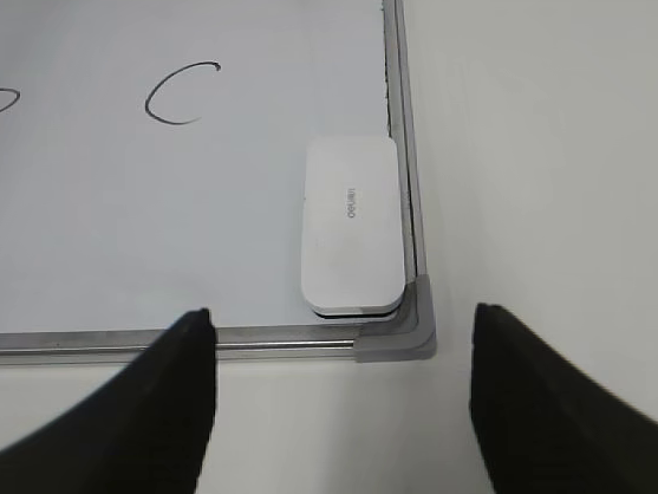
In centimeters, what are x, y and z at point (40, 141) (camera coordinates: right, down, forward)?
(-22.7, -8.4, 46.4)

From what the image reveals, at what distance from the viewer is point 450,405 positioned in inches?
12.81

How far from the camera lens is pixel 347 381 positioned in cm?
33.9

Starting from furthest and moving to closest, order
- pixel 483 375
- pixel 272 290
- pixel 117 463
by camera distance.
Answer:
pixel 272 290, pixel 483 375, pixel 117 463

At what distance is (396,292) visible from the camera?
333mm

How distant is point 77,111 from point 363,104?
233 mm

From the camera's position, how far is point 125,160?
0.444 metres

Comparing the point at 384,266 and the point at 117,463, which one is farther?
the point at 384,266

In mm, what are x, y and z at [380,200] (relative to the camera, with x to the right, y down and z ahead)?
(33, -30, 369)

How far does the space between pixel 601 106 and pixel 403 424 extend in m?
0.281

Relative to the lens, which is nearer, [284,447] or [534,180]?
[284,447]

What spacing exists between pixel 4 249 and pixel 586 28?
18.88 inches

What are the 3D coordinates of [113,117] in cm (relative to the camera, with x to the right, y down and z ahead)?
(-17.2, -10.4, 47.0)

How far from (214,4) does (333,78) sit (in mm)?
159

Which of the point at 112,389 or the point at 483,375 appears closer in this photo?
the point at 112,389

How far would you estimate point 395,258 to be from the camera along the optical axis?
34.7cm

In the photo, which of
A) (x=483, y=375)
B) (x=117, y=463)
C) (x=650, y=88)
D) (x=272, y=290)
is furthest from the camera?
(x=650, y=88)

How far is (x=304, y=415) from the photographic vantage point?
1.087 feet

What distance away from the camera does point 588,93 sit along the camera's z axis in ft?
1.434

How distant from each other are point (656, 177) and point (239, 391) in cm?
30.8

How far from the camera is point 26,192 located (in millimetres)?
436

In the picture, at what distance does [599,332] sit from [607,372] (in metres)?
0.024

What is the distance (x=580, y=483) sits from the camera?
7.4 centimetres
